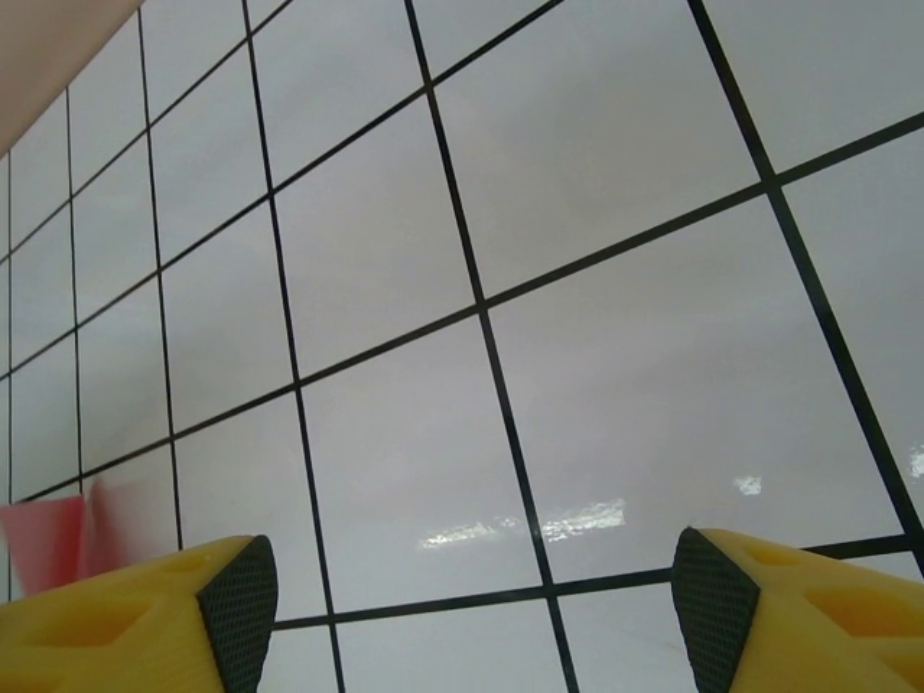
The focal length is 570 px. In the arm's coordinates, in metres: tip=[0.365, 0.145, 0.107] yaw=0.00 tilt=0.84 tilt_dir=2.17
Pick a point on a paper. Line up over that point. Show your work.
Paper: pixel (44, 542)
Where the gripper would land: (643, 516)
Error right in the image: about -0.343 m
Error up in the image: about -0.023 m
Image right, in the arm's axes = (cos(yaw), sin(yaw)) = (cos(0.00), sin(0.00)) = (1.000, 0.000)
Image up, in the arm's axes = (-sin(yaw), cos(yaw)) = (0.000, 1.000)
Move = error right * image right + error up * image up = -0.343 * (1.000, 0.000) + (-0.023) * (0.000, 1.000) = (-0.343, -0.023) m
Target = tip + move = (0.365, 0.145) + (-0.343, -0.023) = (0.022, 0.122) m
Distance to move = sqrt((-0.343)^2 + (-0.023)^2) = 0.344 m
Lined up to begin with (within 0.02 m)? 0.344 >= 0.02, so no
